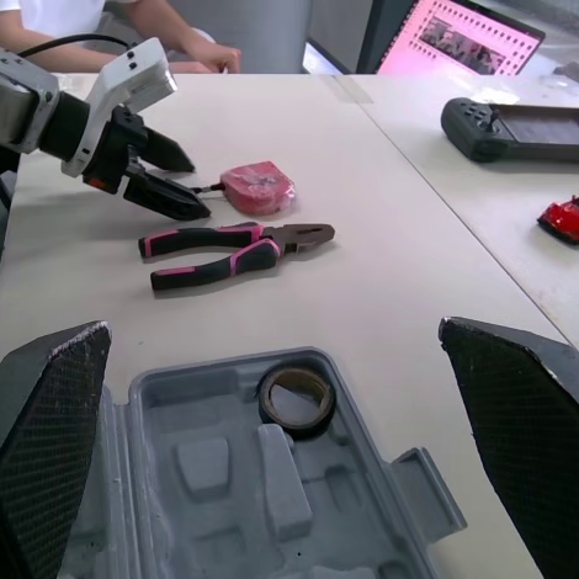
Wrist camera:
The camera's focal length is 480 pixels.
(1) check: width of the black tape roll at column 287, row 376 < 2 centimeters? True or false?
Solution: False.
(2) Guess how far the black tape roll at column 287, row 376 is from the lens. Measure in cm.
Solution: 28.4 centimeters.
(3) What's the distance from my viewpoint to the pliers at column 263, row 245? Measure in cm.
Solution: 36.2 centimeters.
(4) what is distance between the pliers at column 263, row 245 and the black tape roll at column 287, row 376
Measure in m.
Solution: 0.116 meters.
